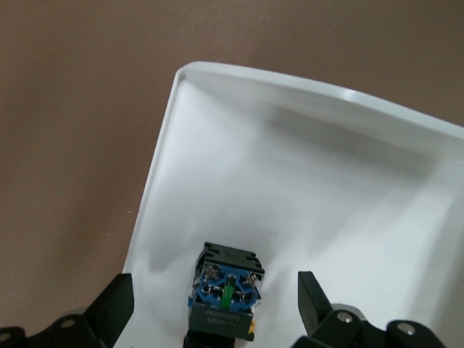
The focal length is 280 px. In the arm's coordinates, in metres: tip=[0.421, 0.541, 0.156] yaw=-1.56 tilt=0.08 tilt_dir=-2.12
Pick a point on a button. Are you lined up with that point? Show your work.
Button: at (224, 291)
Where the gripper would land: (215, 277)
Gap right in the picture ≈ 0.004 m
Gap up in the picture ≈ 0.000 m
Picture right, in the arm's axes = (cos(yaw), sin(yaw)) = (cos(-1.56), sin(-1.56)) = (0.011, -1.000)
Picture up, in the arm's axes = (-sin(yaw), cos(yaw)) = (1.000, 0.011)
Move = gap right × picture right + gap up × picture up = 0.004 × (0.011, -1.000) + 0.000 × (1.000, 0.011) = (0.000, -0.004) m
Goal = tip + move = (0.421, 0.541) + (0.000, -0.004) = (0.421, 0.537) m
Length of the move = √(0.000² + (-0.004)²) = 0.004 m
Lined up (within 0.02 m)? 0.004 < 0.02, so yes
